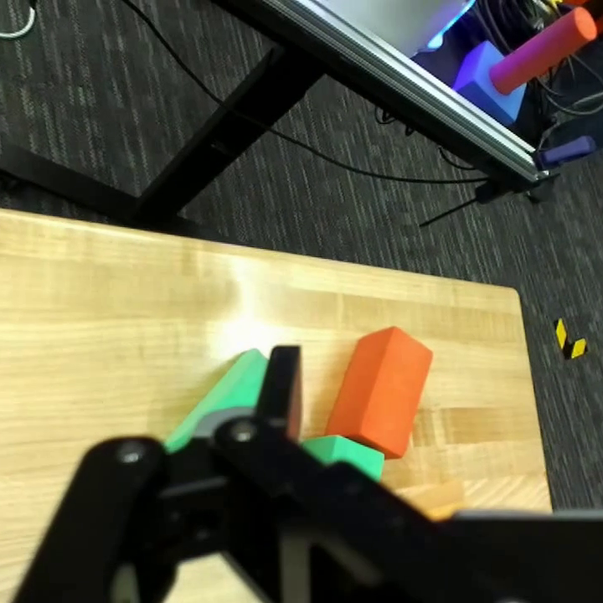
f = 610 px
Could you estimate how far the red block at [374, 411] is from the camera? Somewhere near 364 millimeters.
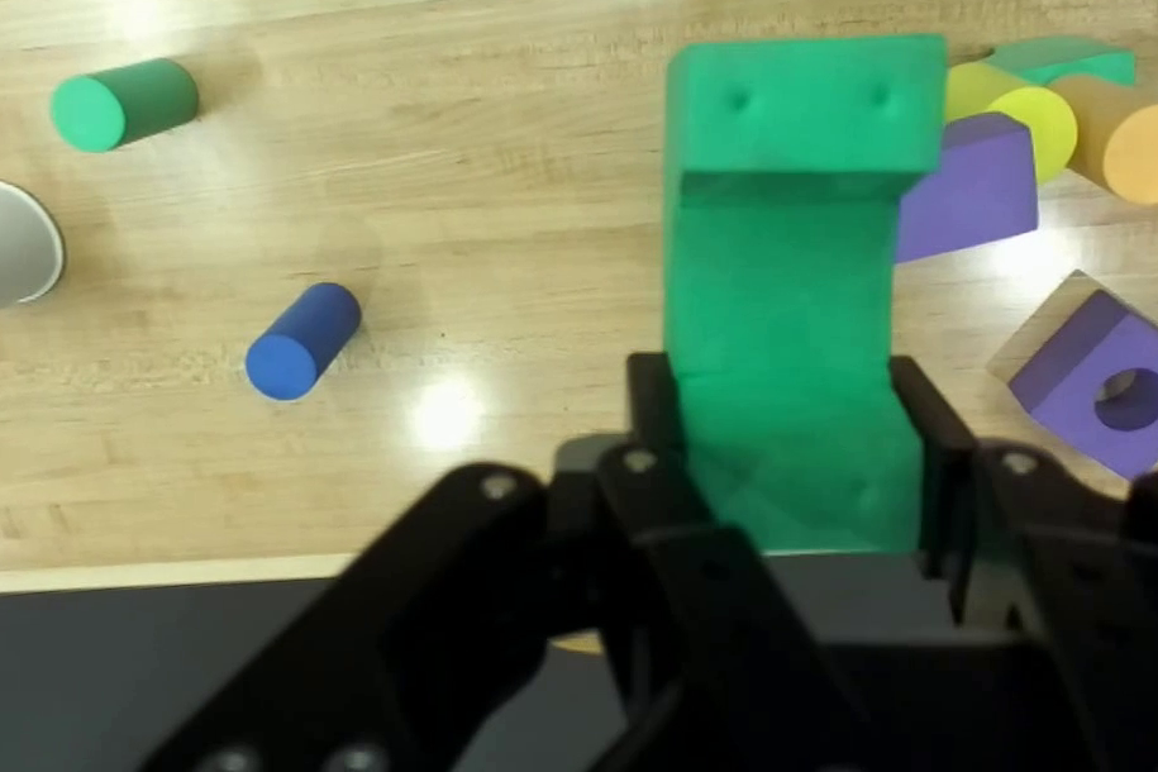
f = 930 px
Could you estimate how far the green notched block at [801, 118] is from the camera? Somewhere near 134 millimeters.
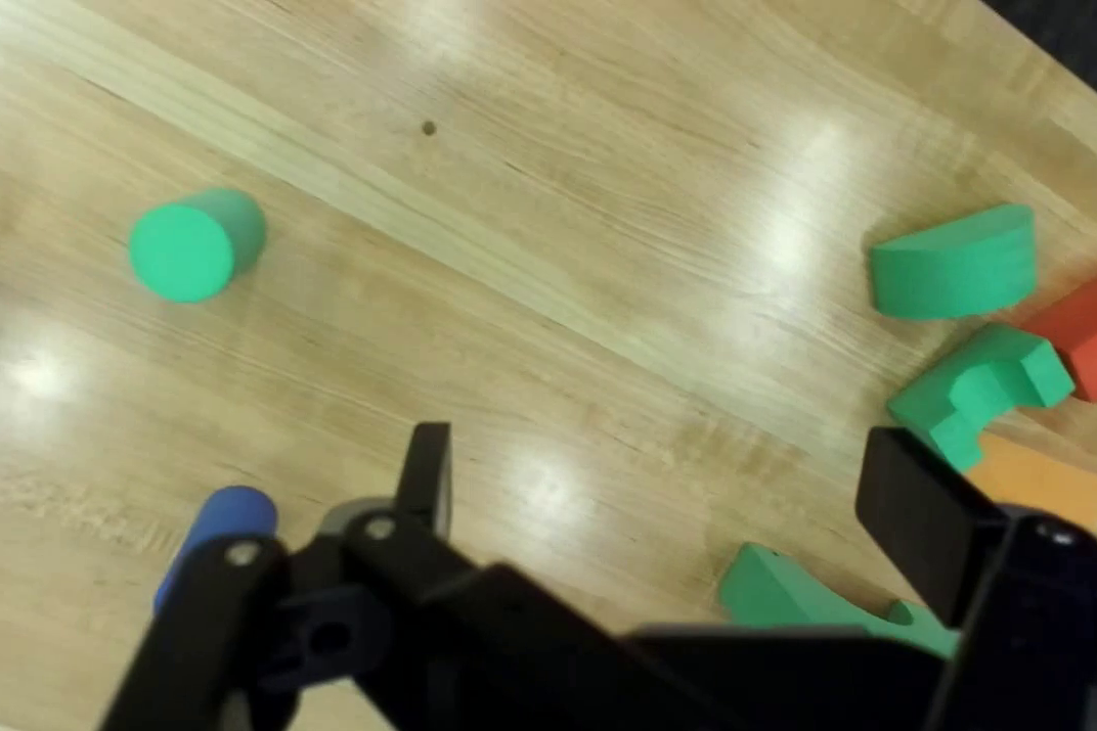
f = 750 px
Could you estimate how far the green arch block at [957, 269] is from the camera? Somewhere near 361 millimeters.
